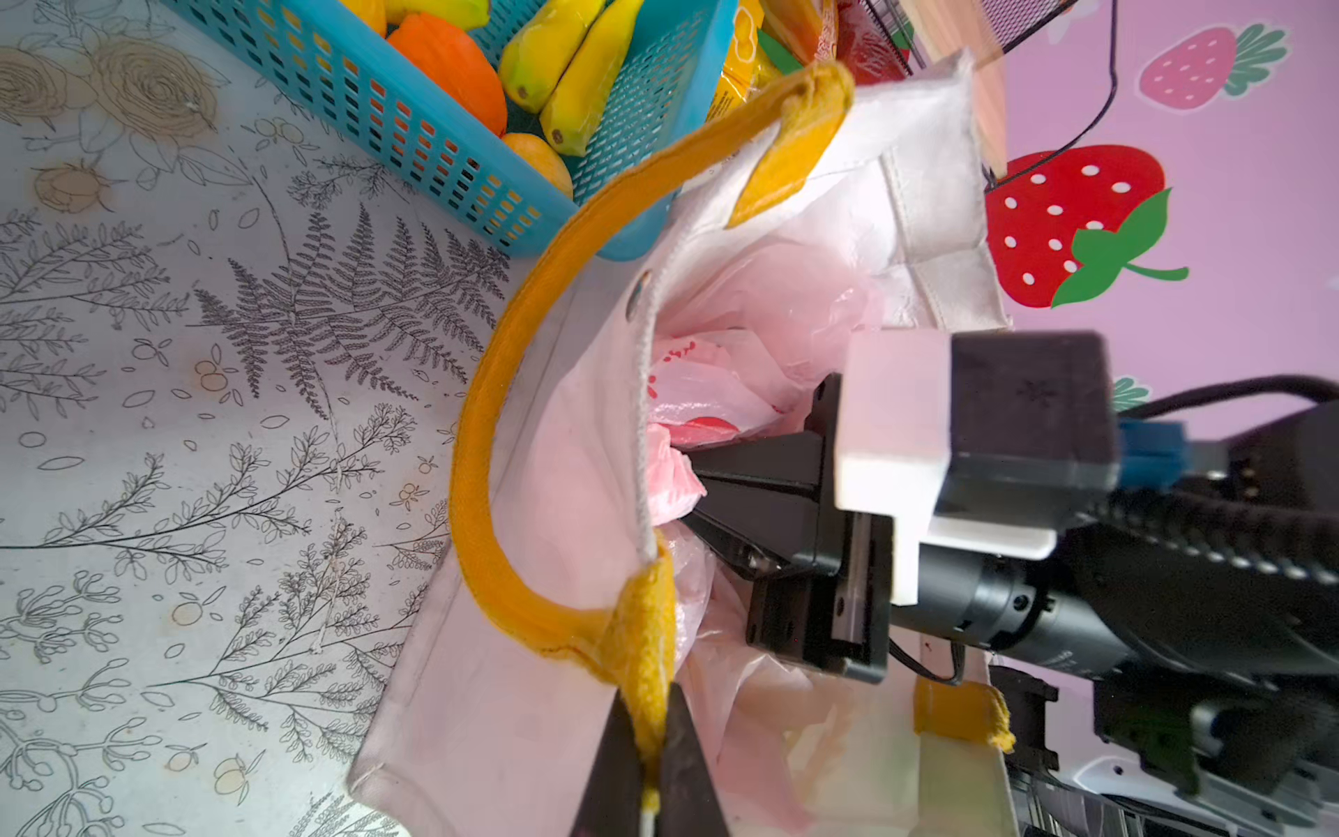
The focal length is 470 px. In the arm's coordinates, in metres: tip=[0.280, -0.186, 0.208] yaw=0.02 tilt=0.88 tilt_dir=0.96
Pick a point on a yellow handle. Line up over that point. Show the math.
Yellow handle: pixel (616, 643)
Where the gripper would land: (431, 607)
Offset right in the picture ≈ -0.013 m, ignoring height (the point only appears right of the landing spot because of the viewpoint)
Offset up in the picture ≈ 0.014 m, ignoring height (the point only appears below the landing spot because of the viewpoint)
Picture right, in the arm's axes = (cos(yaw), sin(yaw)) = (cos(0.02), sin(0.02)) = (1.000, 0.020)
Picture up, in the arm's axes = (-sin(yaw), cos(yaw)) = (-0.020, 1.000)
Move = offset right × picture right + offset up × picture up = -0.013 × (1.000, 0.020) + 0.014 × (-0.020, 1.000) = (-0.013, 0.014) m
Target = tip + move = (0.280, -0.186) + (-0.013, 0.014) = (0.267, -0.172) m
Distance to move = √((-0.013)² + 0.014²) = 0.019 m
Lined up already (within 0.02 m)? 0.019 < 0.02, so yes
